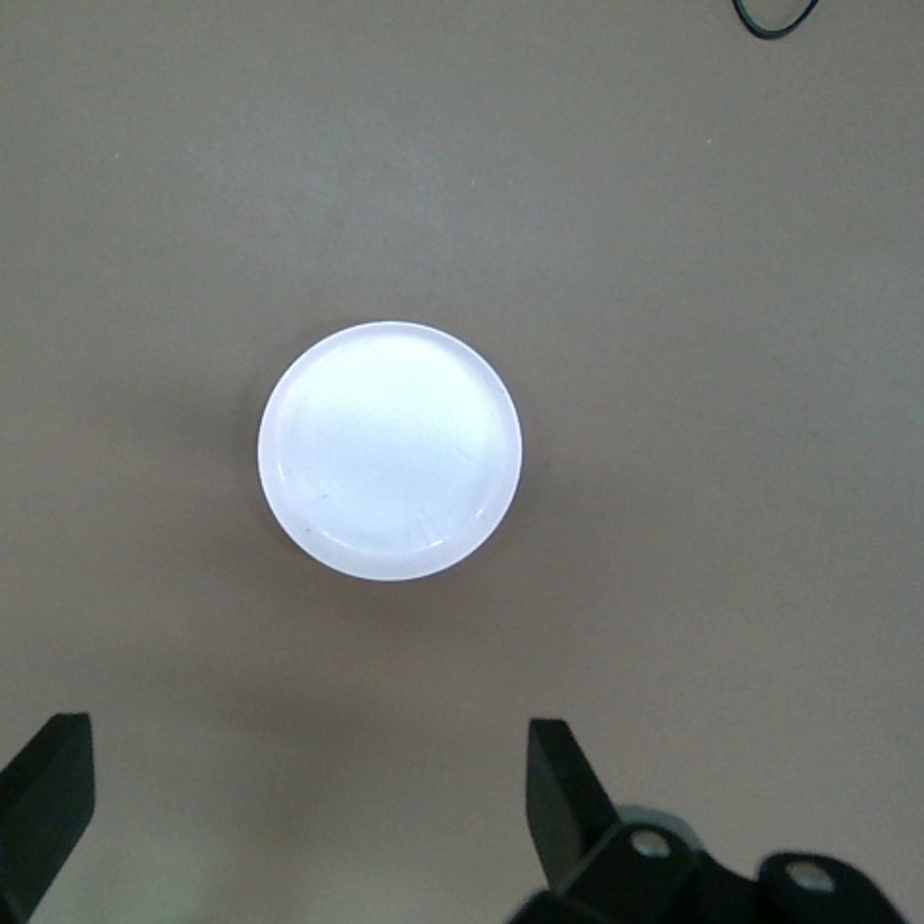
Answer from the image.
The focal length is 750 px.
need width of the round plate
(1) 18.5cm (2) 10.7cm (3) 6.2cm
1
